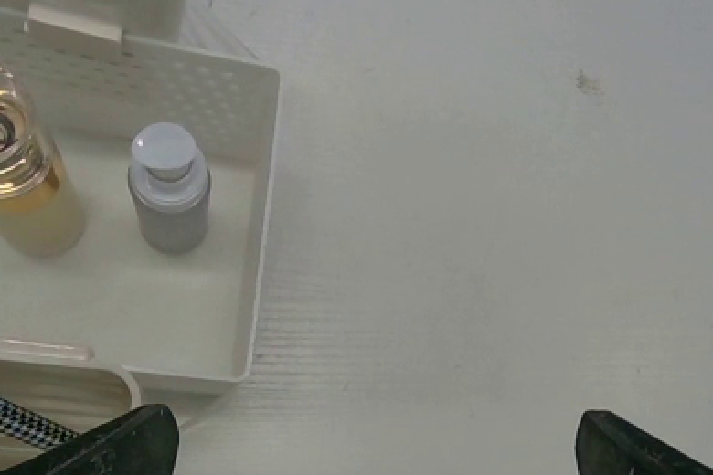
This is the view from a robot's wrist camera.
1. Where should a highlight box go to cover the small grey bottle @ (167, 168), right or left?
left
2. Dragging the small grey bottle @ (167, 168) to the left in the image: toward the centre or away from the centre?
away from the centre
